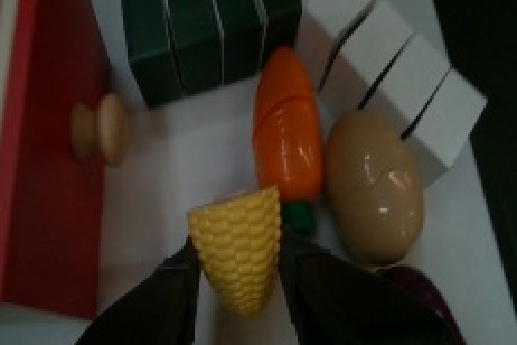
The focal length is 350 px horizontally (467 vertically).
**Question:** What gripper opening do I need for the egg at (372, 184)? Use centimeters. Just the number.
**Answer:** 3.8

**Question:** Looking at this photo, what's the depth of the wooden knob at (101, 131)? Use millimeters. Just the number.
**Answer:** 135

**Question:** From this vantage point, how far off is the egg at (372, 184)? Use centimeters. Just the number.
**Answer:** 14.8

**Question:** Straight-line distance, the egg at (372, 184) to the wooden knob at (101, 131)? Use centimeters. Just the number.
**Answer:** 11.2

